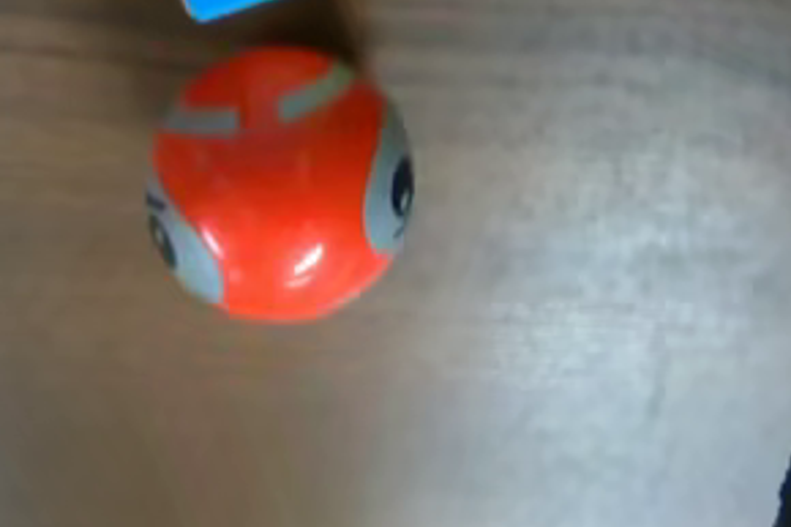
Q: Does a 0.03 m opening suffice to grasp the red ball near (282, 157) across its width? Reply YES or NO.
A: NO
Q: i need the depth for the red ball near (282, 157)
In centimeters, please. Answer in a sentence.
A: From where the picture was taken, the red ball near (282, 157) is about 16.9 cm away.
